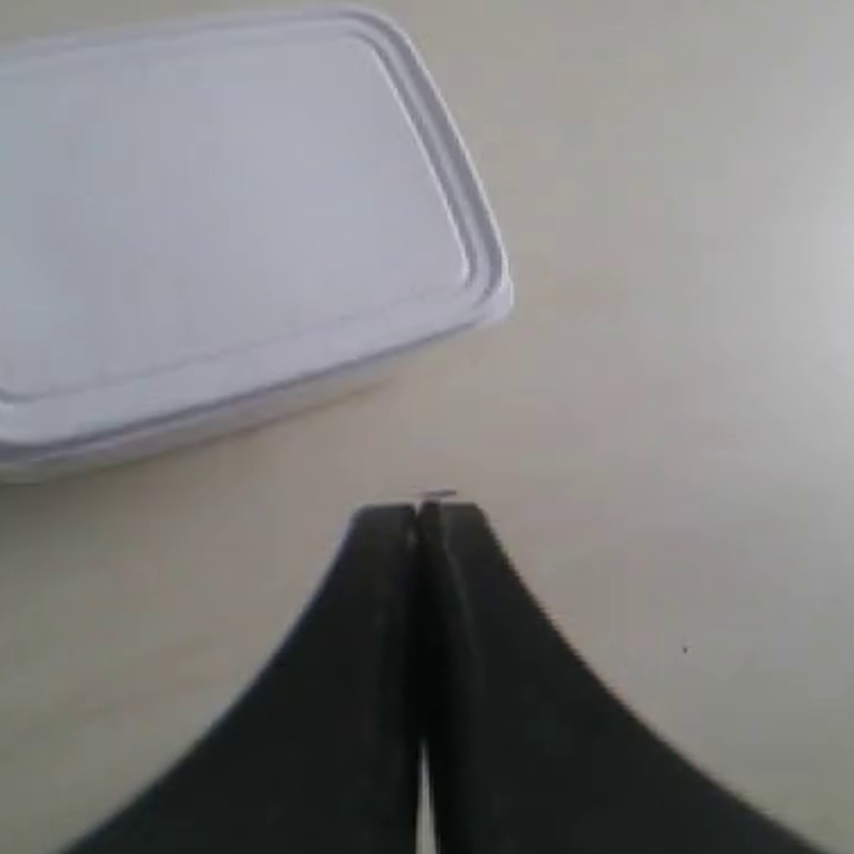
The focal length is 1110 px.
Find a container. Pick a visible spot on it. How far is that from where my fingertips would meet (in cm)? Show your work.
Where the fingertips would meet: at (422, 587), depth ≈ 12.0 cm
Container: at (175, 231), depth ≈ 34.1 cm
Forward = object depth - fingertip depth = 34.1 - 12.0 = 22.1 cm
Right of the fingertips ≈ -7.3 cm
Down from the fingertips ≈ -5.0 cm
Straight-line distance = √(forward² + right² + down²) = √(22.1² + (-7.3)² + (-5.0)²) = 23.8 cm
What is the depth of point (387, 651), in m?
0.09
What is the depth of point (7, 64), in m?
0.35
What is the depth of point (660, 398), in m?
0.44
